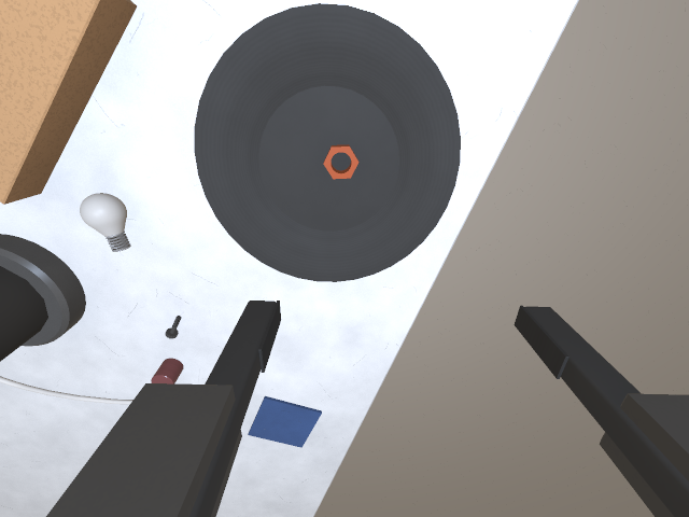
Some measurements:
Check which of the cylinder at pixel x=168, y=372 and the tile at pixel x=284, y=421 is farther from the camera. The more distant is the tile.
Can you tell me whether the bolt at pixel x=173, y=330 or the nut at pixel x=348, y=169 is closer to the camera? The nut is closest.
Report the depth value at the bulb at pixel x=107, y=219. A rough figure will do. 8in or so.
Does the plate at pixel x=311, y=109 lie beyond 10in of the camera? Nope.
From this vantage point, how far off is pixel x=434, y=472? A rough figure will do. 77in, roughly.
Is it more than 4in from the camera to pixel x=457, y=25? Yep.
